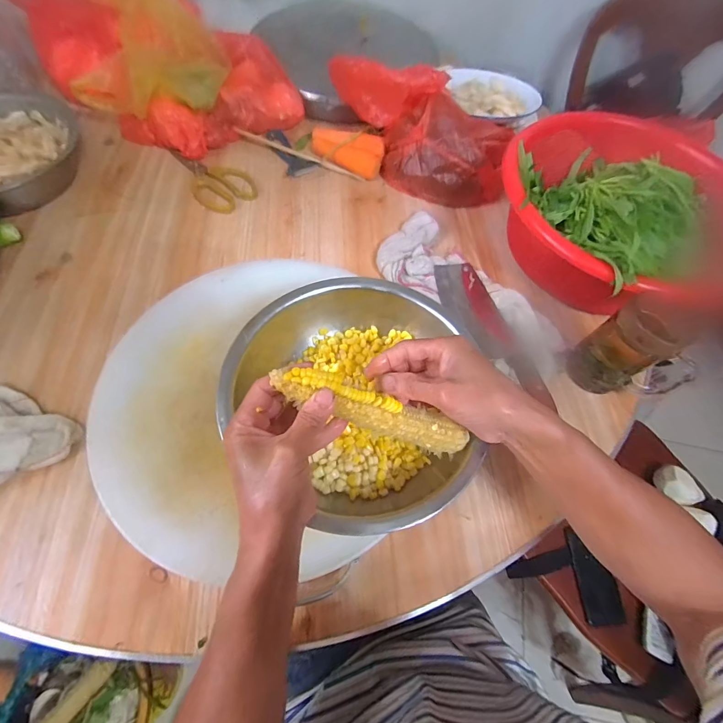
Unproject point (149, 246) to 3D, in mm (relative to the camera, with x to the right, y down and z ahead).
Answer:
(-345, -187, 598)

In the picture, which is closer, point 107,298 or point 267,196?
point 107,298

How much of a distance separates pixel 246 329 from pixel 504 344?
1.149 ft

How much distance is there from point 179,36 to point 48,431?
30.04 inches

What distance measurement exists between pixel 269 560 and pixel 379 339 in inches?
11.11

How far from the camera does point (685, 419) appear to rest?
126.9cm

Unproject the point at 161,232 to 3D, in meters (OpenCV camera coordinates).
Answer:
(-0.334, -0.215, 0.612)

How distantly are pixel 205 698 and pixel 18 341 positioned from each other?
0.51 m

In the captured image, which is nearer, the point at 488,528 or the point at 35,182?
the point at 488,528

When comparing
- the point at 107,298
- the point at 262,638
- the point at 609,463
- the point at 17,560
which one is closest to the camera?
the point at 262,638

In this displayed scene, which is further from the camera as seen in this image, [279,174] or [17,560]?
[279,174]

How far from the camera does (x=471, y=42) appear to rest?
3.290ft

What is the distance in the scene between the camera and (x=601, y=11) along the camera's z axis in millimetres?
855

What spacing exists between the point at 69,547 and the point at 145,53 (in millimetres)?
818

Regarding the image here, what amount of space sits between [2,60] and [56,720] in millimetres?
1226

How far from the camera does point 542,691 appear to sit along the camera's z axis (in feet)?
1.53

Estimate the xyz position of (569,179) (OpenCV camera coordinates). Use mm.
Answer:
(381, -334, 675)

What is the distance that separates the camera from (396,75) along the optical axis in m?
0.58

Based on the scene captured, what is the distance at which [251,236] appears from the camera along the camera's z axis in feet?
2.03

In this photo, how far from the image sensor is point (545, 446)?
0.997 feet

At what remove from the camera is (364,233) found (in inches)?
24.97

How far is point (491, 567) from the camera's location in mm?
410

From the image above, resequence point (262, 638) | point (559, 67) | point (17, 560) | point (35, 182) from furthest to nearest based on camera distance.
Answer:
point (559, 67) > point (35, 182) > point (17, 560) > point (262, 638)
